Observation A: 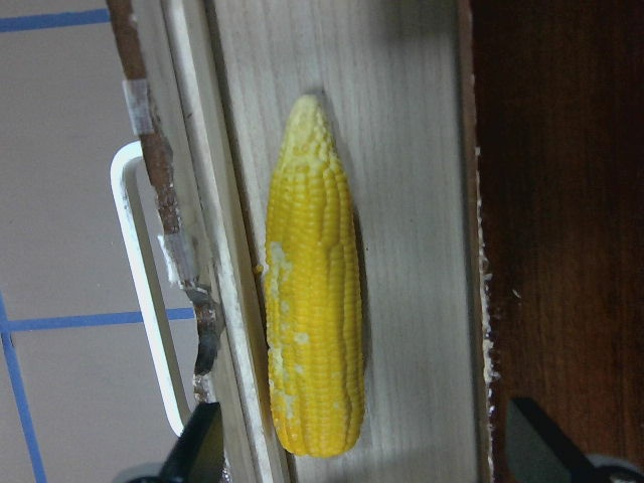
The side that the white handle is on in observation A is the left.
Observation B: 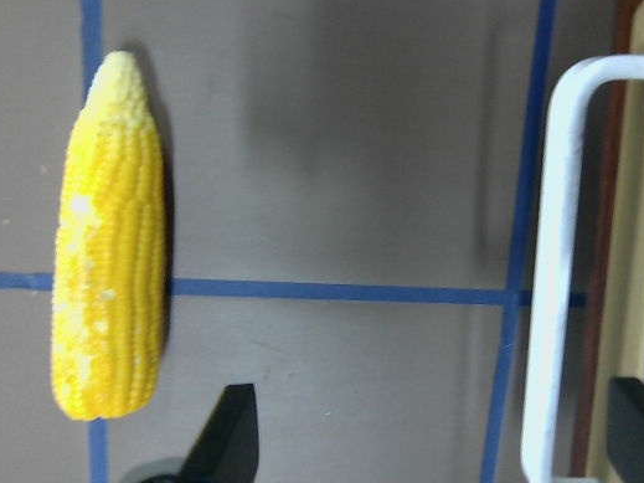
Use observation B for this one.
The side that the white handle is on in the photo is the right.
